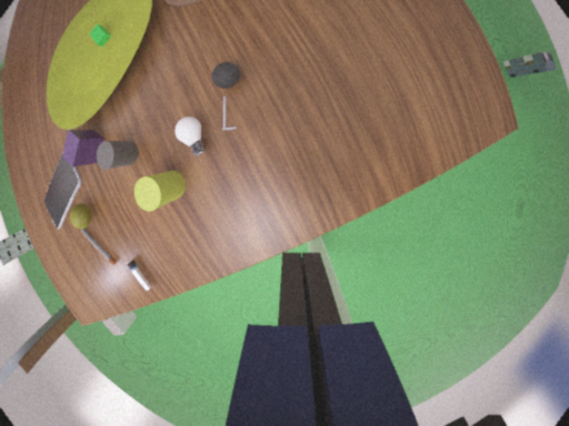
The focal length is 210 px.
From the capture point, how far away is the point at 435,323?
1444 mm

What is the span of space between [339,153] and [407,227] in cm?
120.4

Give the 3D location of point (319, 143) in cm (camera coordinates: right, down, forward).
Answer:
(3.7, -7.4, 21.8)

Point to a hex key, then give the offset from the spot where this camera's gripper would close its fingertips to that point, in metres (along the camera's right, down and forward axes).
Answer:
(225, 117), offset (-0.075, -0.141, 0.059)

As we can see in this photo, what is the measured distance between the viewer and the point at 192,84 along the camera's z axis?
19.9 centimetres

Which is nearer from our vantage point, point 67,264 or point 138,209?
point 138,209

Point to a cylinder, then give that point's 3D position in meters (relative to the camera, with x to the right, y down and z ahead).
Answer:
(159, 190), at (-0.118, -0.022, 0.178)

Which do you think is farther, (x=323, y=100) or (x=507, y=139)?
(x=507, y=139)

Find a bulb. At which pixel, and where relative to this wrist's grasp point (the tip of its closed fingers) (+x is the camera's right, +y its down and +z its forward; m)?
(190, 134), offset (-0.107, -0.117, 0.043)

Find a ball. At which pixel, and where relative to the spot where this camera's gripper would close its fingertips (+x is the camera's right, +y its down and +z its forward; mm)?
[226,74], offset (-68, -172, 23)

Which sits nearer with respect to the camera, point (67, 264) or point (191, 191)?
point (191, 191)

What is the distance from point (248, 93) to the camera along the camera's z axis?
204 millimetres

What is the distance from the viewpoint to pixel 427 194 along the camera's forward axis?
112.1 centimetres

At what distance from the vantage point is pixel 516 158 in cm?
100.0

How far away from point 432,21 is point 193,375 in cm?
280.5

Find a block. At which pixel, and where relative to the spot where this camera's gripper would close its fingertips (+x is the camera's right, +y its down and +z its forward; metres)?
(81, 146), offset (-0.271, -0.123, 0.027)

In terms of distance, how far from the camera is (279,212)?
9.47 inches

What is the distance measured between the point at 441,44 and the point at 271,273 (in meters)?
1.294

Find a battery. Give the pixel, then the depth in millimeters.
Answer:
(139, 274), 259 millimeters

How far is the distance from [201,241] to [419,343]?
226.7cm

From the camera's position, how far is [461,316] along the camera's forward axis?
144.6cm

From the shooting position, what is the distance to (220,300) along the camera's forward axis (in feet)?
4.429

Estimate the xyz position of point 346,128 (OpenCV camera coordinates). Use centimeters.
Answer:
(6.7, -9.2, 21.3)
